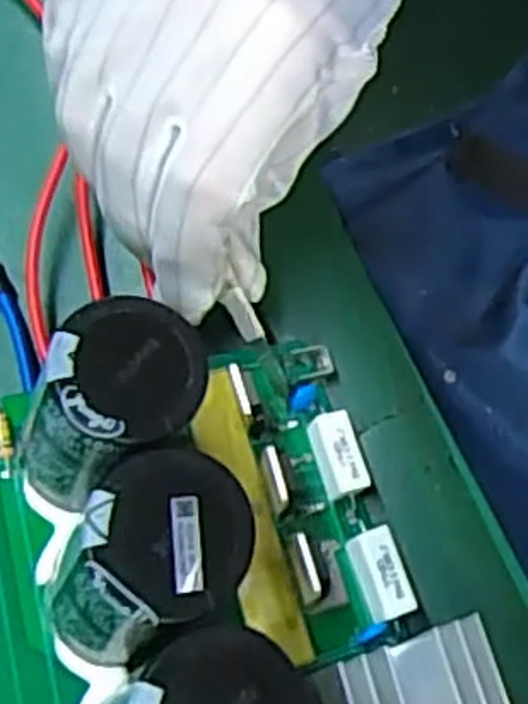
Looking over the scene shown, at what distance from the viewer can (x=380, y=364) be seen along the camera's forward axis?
299 millimetres

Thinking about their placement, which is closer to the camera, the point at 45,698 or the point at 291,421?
the point at 45,698

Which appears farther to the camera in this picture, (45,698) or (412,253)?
(412,253)

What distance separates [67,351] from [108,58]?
7.1 centimetres

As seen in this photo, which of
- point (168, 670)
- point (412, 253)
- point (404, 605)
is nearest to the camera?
point (168, 670)

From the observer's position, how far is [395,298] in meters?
0.37

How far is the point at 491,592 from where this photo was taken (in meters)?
0.28

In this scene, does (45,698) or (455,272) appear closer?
(45,698)

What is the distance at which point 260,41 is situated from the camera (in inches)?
8.58

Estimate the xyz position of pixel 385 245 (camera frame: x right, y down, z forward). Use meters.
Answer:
(0.047, -0.041, 0.372)

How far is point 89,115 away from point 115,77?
0.01 metres

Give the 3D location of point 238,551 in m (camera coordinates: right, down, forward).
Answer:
(-0.004, 0.040, 0.211)

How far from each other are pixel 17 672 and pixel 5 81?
0.18m

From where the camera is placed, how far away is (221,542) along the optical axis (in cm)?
21.0

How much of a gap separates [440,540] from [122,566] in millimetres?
110

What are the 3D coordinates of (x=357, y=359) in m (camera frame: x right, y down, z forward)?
(0.029, 0.002, 0.299)

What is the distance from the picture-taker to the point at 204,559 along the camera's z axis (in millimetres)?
207

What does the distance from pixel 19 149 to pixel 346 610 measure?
0.17 m

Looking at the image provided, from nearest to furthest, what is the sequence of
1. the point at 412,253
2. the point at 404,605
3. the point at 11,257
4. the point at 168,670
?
the point at 168,670 < the point at 404,605 < the point at 11,257 < the point at 412,253

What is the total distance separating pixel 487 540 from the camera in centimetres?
28.5

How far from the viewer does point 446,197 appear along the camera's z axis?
37.7 centimetres

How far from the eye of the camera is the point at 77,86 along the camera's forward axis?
237 mm

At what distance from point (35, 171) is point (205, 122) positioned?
0.358 ft
